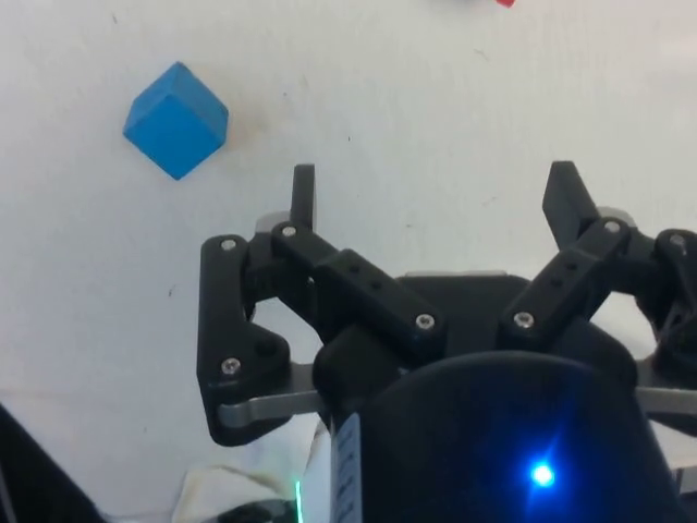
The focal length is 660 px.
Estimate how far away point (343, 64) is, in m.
0.486
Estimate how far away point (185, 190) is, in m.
0.544
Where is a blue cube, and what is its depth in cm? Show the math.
Location: (175, 121)
Edges: (144, 90), (209, 155)
Apparent size = √((209 − 144)² + (155 − 90)²) = 92 px
Real size ≈ 6.6 cm
Distance = focal length × real size / apparent size = 660 × 6.6 / 92 = 47.3 cm
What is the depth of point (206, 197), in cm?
55.1
